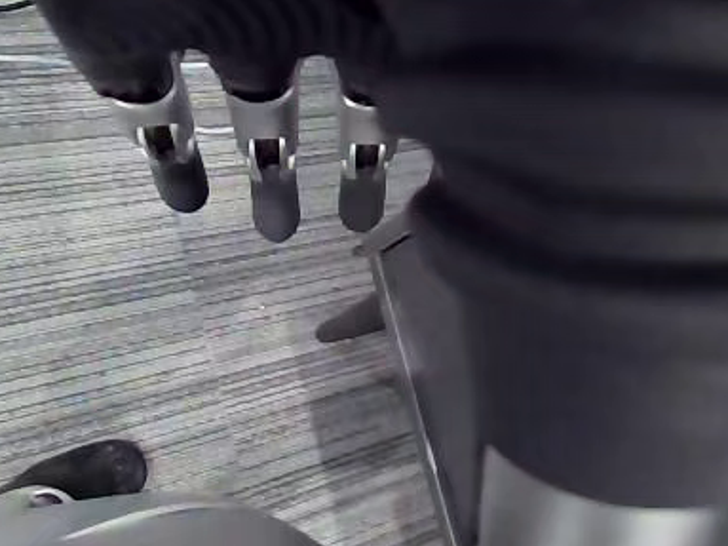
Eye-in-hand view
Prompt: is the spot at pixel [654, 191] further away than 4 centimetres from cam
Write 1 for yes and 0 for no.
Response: 1

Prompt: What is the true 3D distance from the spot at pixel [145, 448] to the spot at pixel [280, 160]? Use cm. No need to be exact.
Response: 46 centimetres

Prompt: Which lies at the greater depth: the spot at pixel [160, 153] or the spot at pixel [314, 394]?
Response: the spot at pixel [314, 394]

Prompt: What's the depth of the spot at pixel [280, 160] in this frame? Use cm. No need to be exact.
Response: 18 centimetres

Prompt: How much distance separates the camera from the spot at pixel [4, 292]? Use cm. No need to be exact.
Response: 53 centimetres

